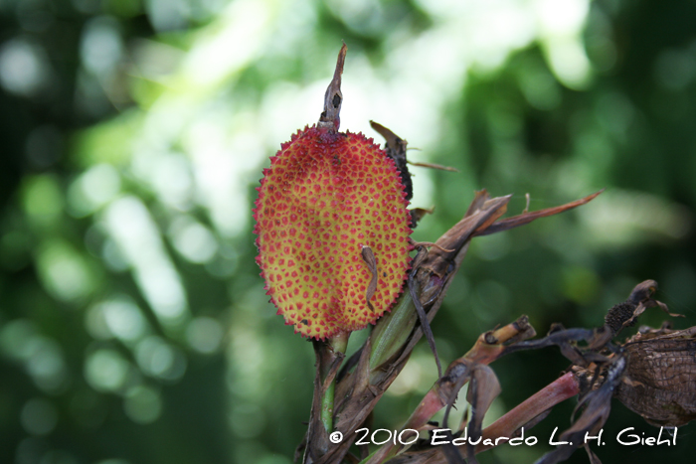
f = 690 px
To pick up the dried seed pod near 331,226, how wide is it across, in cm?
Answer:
2.2 cm
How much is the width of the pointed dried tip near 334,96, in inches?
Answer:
0.1 in
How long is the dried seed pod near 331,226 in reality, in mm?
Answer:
42 mm
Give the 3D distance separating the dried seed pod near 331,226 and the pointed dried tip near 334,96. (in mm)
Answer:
20 mm
